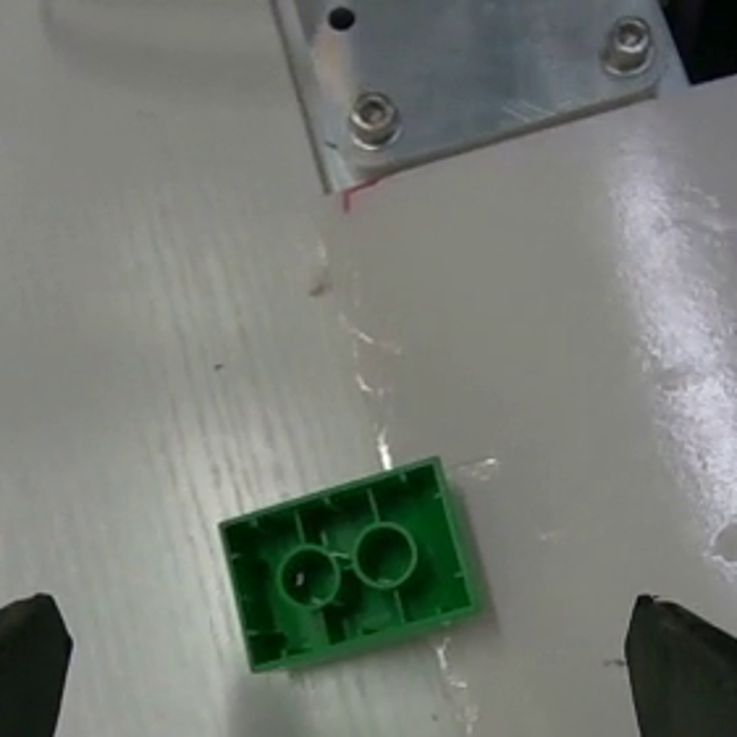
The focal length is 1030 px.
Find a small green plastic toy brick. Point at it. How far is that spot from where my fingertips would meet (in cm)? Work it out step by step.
Where the fingertips would meet: at (340, 630), depth ≈ 14.9 cm
Small green plastic toy brick: at (363, 565), depth ≈ 20.8 cm
Forward = object depth - fingertip depth = 20.8 - 14.9 = 5.9 cm
Right of the fingertips ≈ 0.2 cm
Down from the fingertips ≈ -0.6 cm
Total distance = √(forward² + right² + down²) = √(5.9² + 0.2² + (-0.6)²) = 5.9 cm
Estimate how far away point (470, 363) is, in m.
0.226
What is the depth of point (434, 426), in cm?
22.4
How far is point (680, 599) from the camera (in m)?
0.213
